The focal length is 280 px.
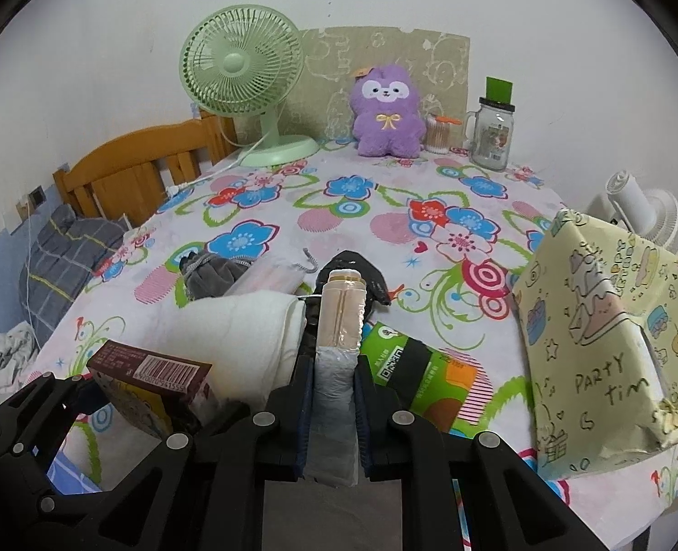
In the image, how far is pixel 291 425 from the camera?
74mm

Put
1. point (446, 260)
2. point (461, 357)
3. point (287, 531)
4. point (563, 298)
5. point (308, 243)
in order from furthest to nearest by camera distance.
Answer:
point (308, 243), point (446, 260), point (461, 357), point (563, 298), point (287, 531)

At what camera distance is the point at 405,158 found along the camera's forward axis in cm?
48.7

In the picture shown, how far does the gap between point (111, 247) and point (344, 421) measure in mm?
955

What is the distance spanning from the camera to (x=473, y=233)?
0.293 m

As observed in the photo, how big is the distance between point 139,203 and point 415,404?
1006 millimetres

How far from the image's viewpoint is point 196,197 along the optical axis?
0.411 m

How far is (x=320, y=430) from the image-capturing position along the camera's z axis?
103 mm

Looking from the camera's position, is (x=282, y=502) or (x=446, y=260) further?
(x=446, y=260)

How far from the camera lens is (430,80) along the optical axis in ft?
1.593

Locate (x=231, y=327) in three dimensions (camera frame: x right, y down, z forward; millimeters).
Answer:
(-59, 28, 144)

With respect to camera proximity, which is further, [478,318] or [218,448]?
[478,318]

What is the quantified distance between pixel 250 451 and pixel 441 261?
0.241m

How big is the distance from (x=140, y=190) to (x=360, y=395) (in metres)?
0.972

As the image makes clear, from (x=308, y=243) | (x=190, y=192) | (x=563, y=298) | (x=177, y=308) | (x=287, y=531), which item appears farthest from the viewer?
(x=190, y=192)

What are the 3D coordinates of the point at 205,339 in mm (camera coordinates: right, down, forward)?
(-69, 32, 131)

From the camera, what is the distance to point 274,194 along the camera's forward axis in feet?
1.278

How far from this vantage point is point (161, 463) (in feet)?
0.162

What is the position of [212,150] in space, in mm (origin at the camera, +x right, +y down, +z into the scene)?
(-320, -328, 621)

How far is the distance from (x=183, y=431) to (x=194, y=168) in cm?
77.0

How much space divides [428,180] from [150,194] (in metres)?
0.823

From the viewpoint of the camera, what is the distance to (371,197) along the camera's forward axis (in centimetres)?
36.2

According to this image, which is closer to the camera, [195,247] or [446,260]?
[446,260]
